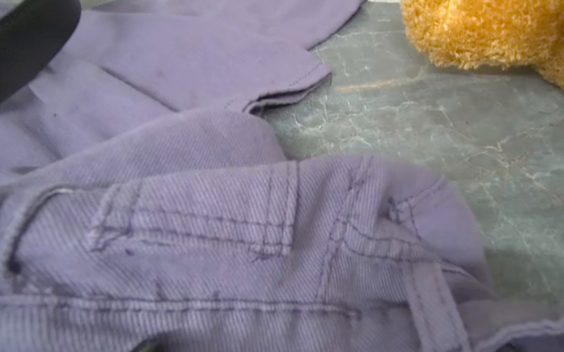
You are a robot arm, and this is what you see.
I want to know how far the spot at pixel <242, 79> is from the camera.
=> Approx. 26.9 cm.
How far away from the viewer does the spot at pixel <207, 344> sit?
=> Approx. 10.0 cm.
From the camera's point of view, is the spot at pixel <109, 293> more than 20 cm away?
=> No.
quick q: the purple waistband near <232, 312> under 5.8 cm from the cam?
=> No.
